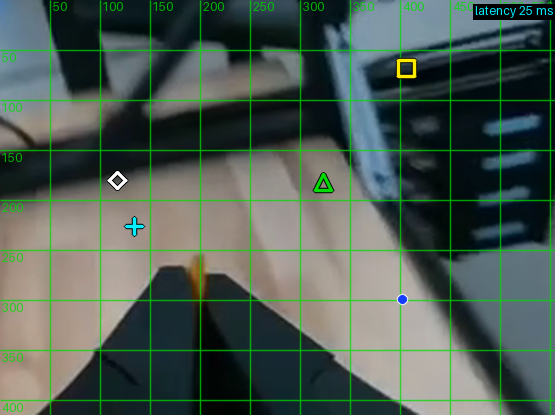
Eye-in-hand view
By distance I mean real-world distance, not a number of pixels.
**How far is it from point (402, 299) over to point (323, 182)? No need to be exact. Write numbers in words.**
Fifteen centimetres.

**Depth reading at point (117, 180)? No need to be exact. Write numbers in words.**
Sixty-three centimetres.

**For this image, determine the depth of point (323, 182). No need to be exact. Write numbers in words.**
Sixty-two centimetres.

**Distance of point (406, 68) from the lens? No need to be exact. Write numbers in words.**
Sixty-nine centimetres.

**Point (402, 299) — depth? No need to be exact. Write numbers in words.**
Fifty centimetres.

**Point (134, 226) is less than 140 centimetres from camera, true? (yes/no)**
Yes.

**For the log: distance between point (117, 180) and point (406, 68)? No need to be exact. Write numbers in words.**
Thirty centimetres.

